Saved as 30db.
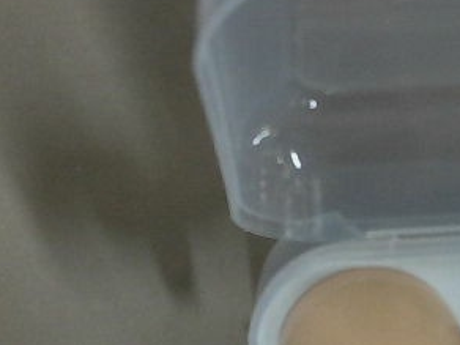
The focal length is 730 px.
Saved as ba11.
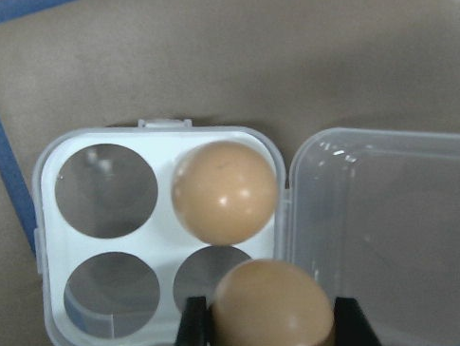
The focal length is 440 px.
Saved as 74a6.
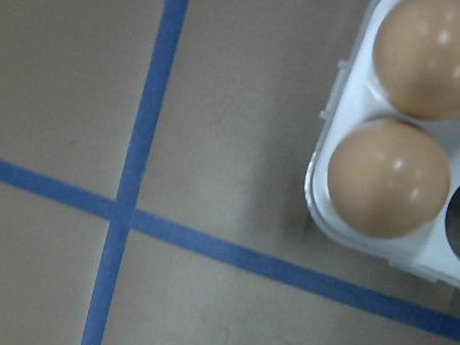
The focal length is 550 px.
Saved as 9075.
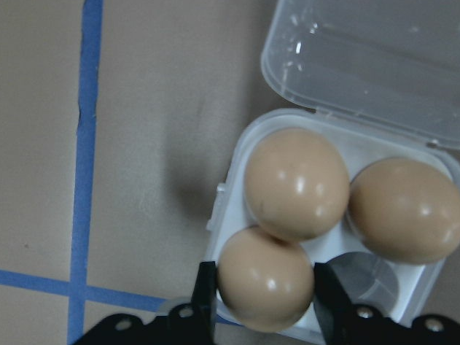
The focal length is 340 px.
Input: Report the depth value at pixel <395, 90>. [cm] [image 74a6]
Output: 17.2
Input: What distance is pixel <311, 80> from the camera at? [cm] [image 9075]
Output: 16.7
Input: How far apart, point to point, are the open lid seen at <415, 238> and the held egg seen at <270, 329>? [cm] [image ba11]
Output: 13.3
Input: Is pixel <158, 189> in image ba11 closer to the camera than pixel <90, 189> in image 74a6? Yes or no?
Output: yes
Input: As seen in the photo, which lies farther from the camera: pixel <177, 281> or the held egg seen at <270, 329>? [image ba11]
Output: pixel <177, 281>
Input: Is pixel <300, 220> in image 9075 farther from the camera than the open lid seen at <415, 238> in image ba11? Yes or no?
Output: no
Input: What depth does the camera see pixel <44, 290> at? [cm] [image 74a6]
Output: 27.7
